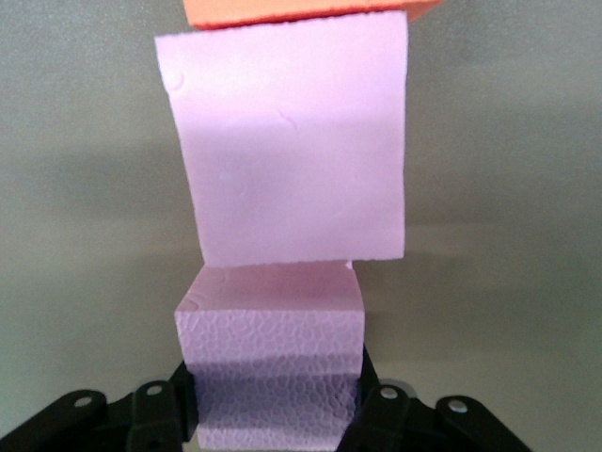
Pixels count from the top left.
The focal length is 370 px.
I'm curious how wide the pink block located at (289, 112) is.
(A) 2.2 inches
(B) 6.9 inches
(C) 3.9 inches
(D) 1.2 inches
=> A
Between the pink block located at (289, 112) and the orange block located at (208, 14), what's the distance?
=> 1.1 inches.
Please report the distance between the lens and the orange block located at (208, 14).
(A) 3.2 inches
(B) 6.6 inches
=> A
